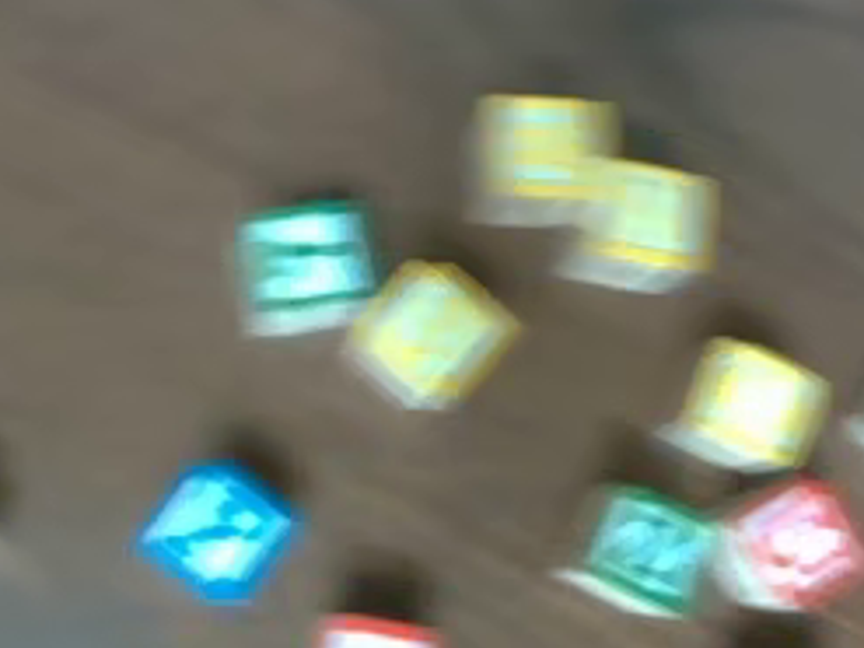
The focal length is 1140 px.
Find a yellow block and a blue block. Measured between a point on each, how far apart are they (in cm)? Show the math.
Yellow block: at (757, 394), depth ≈ 34.1 cm
Blue block: at (218, 530), depth ≈ 31.5 cm
Offset in the image plane ≈ 16.2 cm
Depth offset = 34.1 - 31.5 = 2.6 cm
Total distance = √(offset in the image plane² + depth offset²) = √(16.2² + 2.6²) = 16.4 cm
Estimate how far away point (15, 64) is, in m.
0.349
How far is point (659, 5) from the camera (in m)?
0.382
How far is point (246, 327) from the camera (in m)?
0.352
